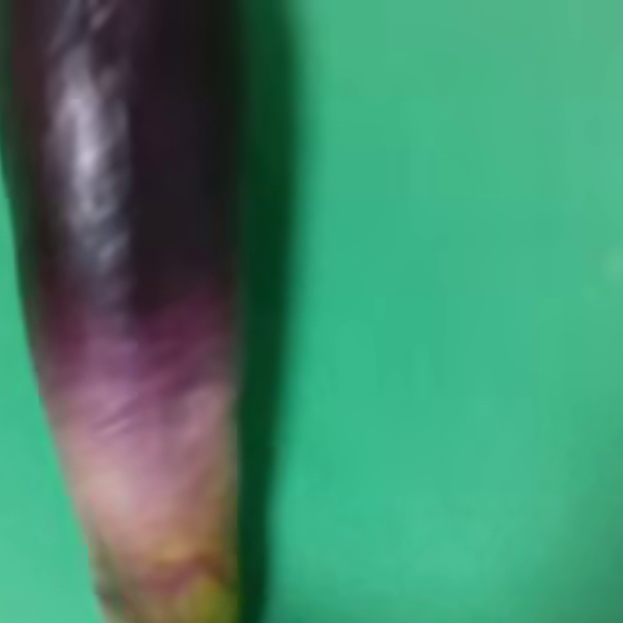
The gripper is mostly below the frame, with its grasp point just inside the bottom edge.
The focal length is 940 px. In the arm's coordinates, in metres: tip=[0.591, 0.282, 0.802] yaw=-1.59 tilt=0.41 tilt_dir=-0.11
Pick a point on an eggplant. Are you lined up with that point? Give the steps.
Eggplant: pixel (137, 343)
Spot straight below the gripper: (248, 529)
Error right in the picture: about -0.020 m
Error up in the picture: about 0.037 m
Picture right, in the arm's axes = (cos(yaw), sin(yaw)) = (cos(-1.59), sin(-1.59)) = (-0.019, -1.000)
Picture up, in the arm's axes = (-sin(yaw), cos(yaw)) = (1.000, -0.019)
Move = error right * picture right + error up * picture up = -0.020 * (-0.019, -1.000) + 0.037 * (1.000, -0.019) = (0.037, 0.019) m
Target = tip + move = (0.591, 0.282) + (0.037, 0.019) = (0.628, 0.301) m
Length of the move = sqrt(0.037^2 + 0.019^2) = 0.042 m
Lined up (within 0.02 m)? 0.042 >= 0.02, so no
